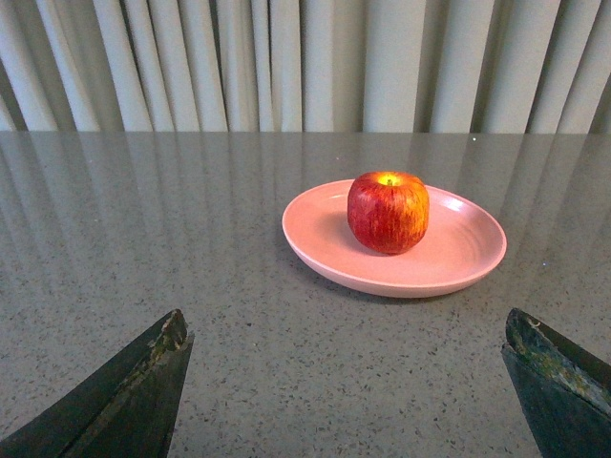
the apple lateral side relative to the gripper: Right
L/R offset from the jaws to the plate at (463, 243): Right: 13.4 cm
the apple approach depth from the jaw tips: 19.2 cm
